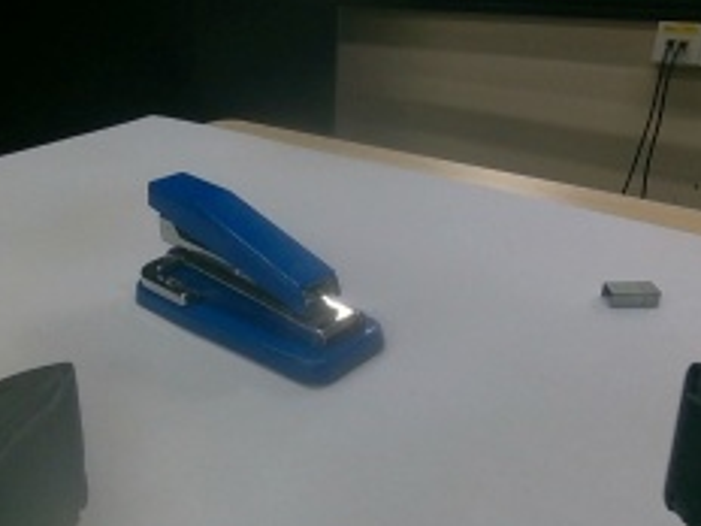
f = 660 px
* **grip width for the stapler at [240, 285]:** 2.3 inches
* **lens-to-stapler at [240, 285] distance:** 12.0 inches
